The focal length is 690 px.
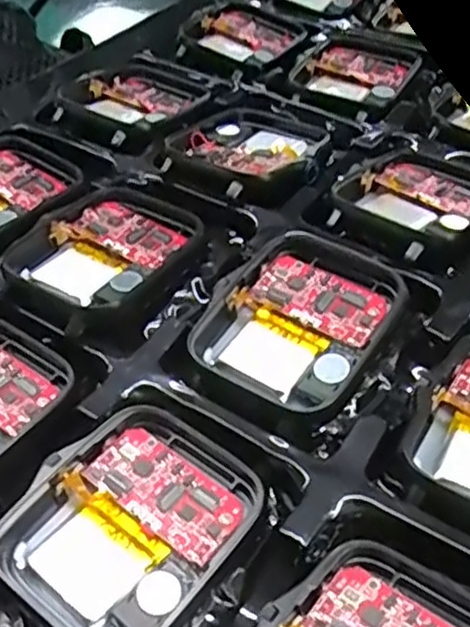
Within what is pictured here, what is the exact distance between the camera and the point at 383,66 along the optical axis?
24.9cm

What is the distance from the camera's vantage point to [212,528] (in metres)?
0.12

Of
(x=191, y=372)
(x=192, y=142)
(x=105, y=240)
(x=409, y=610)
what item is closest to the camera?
(x=409, y=610)

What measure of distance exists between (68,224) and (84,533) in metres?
0.09

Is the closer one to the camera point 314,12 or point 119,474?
point 119,474

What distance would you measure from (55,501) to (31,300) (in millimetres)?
54

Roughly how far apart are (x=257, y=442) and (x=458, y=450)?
0.04m

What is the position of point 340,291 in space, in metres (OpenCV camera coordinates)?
(0.024, -0.005, 0.158)

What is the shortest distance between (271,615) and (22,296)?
95mm

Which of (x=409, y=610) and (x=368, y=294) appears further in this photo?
(x=368, y=294)

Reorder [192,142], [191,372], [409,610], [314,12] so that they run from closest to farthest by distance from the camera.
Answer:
1. [409,610]
2. [191,372]
3. [192,142]
4. [314,12]

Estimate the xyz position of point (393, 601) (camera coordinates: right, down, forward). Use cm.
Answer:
(2.7, 4.8, 11.3)

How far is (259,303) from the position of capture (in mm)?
160

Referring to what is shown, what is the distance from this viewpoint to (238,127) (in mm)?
218

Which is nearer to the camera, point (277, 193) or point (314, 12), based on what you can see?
point (277, 193)

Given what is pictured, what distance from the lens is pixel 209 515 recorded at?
0.412 feet

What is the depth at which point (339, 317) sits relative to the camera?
0.15m

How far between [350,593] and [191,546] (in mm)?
29

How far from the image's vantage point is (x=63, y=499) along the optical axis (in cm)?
13.1

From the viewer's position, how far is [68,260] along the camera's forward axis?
0.18m

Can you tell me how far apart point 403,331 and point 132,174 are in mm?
92

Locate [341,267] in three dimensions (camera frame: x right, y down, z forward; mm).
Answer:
(25, -11, 164)

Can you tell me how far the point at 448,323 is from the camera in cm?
15.1
